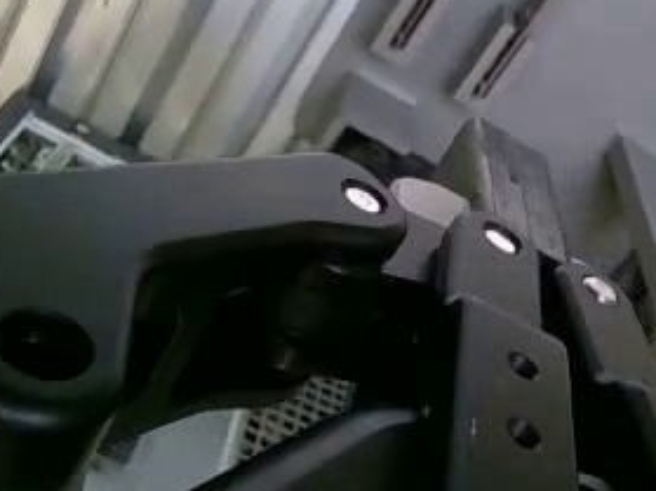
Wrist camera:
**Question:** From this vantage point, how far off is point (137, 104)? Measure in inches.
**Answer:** That's 15.4 inches.

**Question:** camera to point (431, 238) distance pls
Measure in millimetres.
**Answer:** 117 millimetres from the camera.

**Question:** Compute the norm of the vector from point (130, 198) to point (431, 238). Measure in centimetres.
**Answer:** Estimated: 4.1 centimetres.

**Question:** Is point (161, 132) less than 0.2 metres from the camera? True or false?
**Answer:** false

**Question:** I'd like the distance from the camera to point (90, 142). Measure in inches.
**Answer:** I'd estimate 15.5 inches.

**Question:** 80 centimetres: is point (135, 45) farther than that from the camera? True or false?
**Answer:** false

